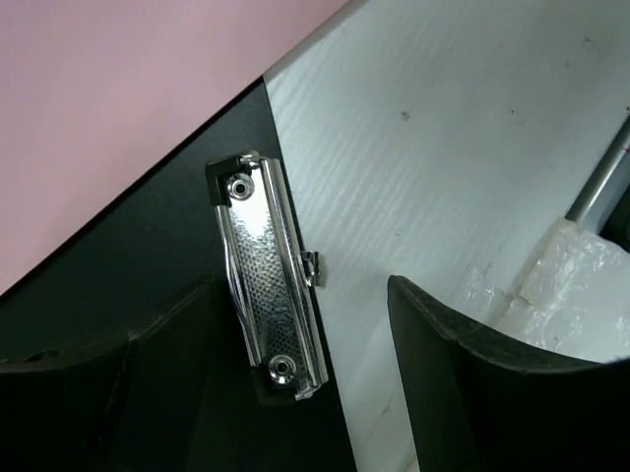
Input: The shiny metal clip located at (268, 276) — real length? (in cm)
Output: 9.6 cm
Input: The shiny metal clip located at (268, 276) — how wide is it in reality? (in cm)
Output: 3.5 cm
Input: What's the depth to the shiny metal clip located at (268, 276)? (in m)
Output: 0.150 m
